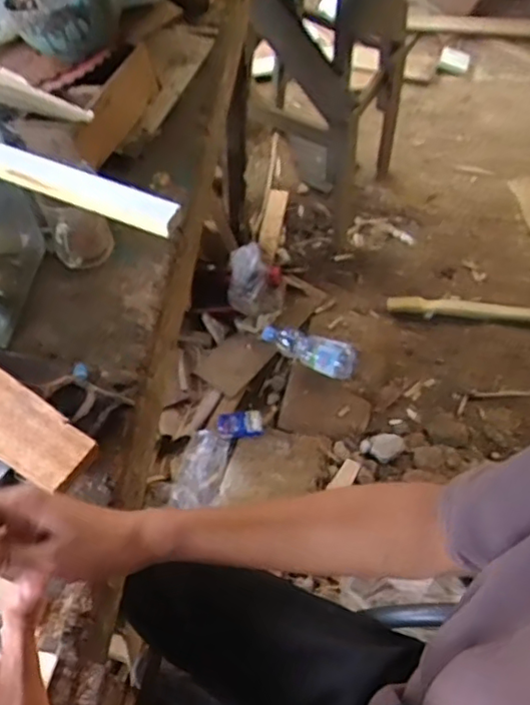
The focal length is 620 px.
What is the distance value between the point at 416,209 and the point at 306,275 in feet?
1.496

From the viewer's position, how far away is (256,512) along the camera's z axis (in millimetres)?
440

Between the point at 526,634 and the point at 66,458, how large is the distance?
1.250ft

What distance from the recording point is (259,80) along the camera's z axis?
7.893 ft

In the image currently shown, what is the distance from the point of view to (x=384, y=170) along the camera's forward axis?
2.104m

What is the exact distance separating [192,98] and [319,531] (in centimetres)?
69.1

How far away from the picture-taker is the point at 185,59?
918 mm

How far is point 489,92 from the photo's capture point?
2.564 m

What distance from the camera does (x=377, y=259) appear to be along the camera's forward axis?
6.182 feet

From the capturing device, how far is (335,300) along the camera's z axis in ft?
5.712

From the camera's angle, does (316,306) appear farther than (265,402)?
Yes

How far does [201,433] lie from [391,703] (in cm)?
91.6

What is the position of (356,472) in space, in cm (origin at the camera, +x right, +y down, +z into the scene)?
(20.4, 27.5, 140.5)

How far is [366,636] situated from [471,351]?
115.7 centimetres

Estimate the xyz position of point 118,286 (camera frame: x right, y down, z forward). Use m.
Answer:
(-0.169, -0.072, 0.722)

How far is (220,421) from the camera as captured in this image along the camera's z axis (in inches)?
57.78

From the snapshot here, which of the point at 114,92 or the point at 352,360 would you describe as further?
the point at 352,360

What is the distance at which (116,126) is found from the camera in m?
0.820

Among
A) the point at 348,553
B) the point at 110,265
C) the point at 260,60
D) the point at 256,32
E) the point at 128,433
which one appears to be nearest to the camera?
the point at 348,553

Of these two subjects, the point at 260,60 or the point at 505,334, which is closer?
the point at 505,334

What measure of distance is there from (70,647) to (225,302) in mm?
1220

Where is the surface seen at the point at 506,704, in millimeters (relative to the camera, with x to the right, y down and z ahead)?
(121, 177, 302)

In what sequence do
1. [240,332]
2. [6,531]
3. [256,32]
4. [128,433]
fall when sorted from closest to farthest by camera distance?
[6,531]
[128,433]
[256,32]
[240,332]
